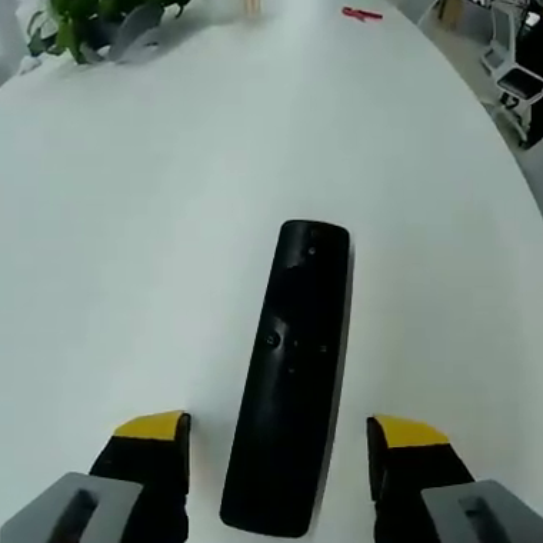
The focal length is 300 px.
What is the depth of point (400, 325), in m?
0.148
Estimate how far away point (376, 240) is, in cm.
17.4
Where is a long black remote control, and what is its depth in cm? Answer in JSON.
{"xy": [287, 412], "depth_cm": 11.5}
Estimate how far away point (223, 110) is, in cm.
24.3
